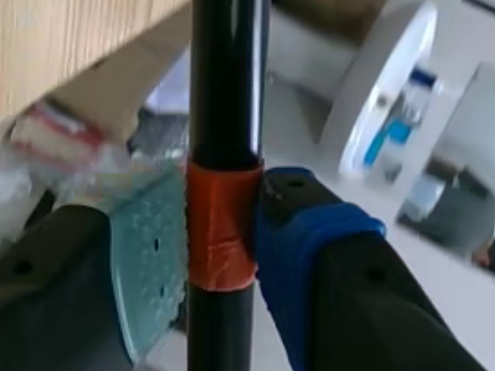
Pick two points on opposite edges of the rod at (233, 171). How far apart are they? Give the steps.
Real size ≈ 1.2 cm
Edges: (189, 170), (259, 173)
Size in pixels = √((259 - 189)² + (173 - 170)²) = 70 px
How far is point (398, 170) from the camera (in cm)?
225.7
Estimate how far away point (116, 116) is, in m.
1.750
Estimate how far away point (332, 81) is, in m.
2.086
